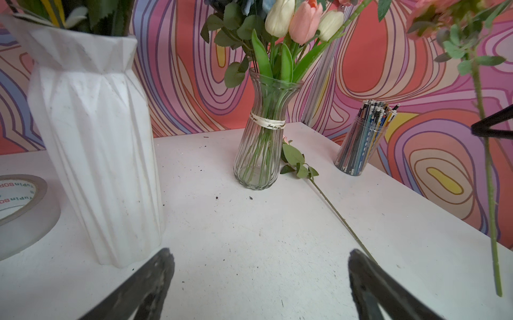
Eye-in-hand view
### For the fingertips to meet the tall white faceted vase at <86, 97>, what sideways, vertical and forward/back shift is required? I need it in inches. Reply in plain English.
To get to the tall white faceted vase at <86, 97>: 5 inches left, 3 inches up and 3 inches forward.

### Align with the small pink bloom at <305, 21>: left or right? Tell me briefly.
Right, no doubt.

### How far would my fingertips travel in a straight line to get to the cream ribbon at <275, 124>? I need it in inches. Tell me briefly.
About 10 inches straight-line.

